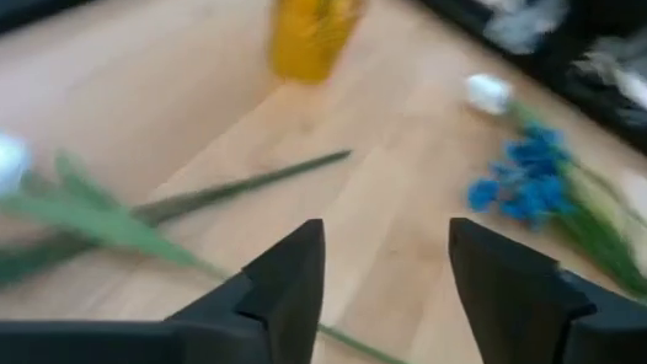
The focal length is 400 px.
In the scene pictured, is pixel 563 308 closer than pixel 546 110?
Yes

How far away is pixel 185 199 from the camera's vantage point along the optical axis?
0.851ft

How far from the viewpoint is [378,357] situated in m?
0.240

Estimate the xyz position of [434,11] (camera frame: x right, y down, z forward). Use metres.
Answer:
(0.135, -0.206, 0.469)

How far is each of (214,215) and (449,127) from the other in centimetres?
23.2

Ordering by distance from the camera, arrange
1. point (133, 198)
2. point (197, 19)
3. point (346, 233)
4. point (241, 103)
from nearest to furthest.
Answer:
point (133, 198) → point (346, 233) → point (241, 103) → point (197, 19)

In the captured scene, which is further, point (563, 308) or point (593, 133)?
point (593, 133)

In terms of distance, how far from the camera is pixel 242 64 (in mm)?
338

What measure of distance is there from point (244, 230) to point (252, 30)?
0.657 feet

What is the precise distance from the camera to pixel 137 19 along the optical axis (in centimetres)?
33.2

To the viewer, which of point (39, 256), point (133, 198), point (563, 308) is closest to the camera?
point (563, 308)

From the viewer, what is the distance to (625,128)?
435 mm

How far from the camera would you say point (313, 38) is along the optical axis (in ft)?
1.021

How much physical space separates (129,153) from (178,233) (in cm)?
6.6

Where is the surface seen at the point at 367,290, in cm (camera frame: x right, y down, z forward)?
(2.9, 7.1, 26.1)

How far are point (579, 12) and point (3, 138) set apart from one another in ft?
1.668

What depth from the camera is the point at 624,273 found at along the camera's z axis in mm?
316

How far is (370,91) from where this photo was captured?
36.7 centimetres

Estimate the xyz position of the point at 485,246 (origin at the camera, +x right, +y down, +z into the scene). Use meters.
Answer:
(0.034, 0.014, 0.083)

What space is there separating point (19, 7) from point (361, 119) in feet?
0.853

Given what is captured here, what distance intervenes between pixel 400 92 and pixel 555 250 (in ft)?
0.641

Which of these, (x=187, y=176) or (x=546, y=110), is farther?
(x=546, y=110)

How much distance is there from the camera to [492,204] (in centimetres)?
33.3
